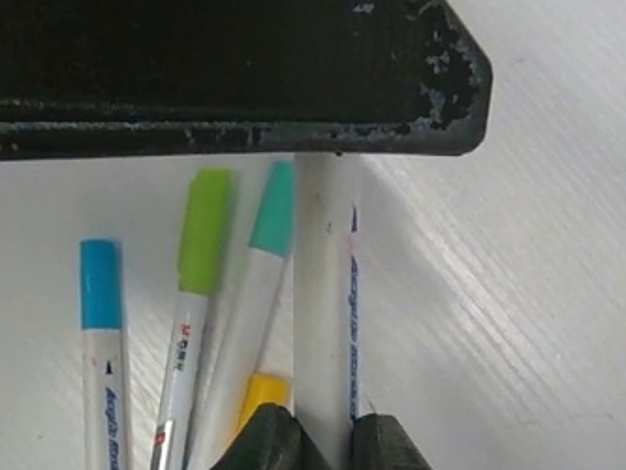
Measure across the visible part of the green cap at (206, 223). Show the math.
Real size ≈ 4.1 cm
Edge pixels: (195, 292), (215, 169)
Size in the image = √((215 − 195)² + (292 − 169)²) = 125 px
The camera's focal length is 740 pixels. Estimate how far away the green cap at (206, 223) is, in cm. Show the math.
Distance = focal length × real size ÷ size in the image = 740 × 4.1 ÷ 125 = 24.3 cm
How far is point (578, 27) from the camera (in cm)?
23.8
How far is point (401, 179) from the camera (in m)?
0.24
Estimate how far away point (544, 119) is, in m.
0.24
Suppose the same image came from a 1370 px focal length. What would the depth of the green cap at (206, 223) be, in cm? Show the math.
Distance = focal length × real size ÷ size in the image = 1370 × 4.1 ÷ 125 = 44.9 cm
